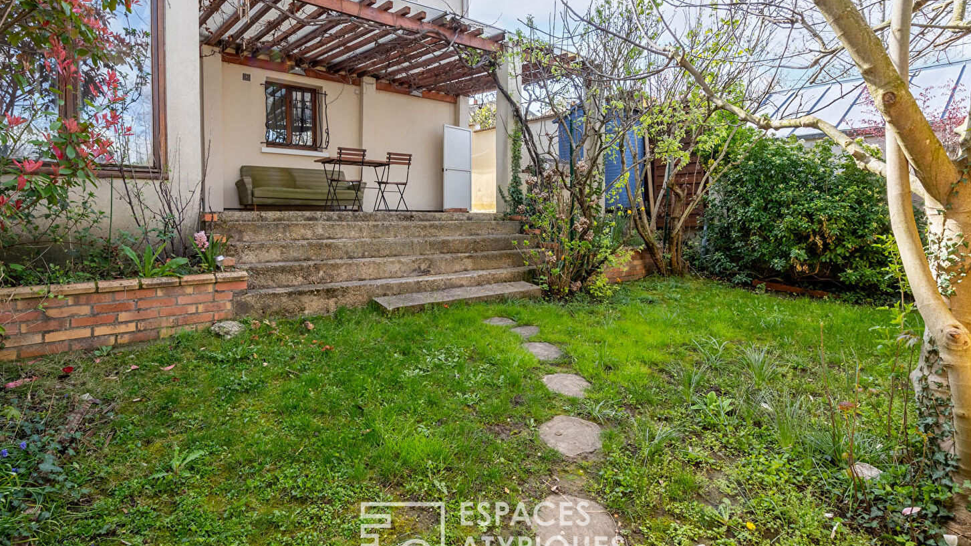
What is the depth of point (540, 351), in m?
3.458
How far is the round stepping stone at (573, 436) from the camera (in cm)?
228.9
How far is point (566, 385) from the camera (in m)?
2.873
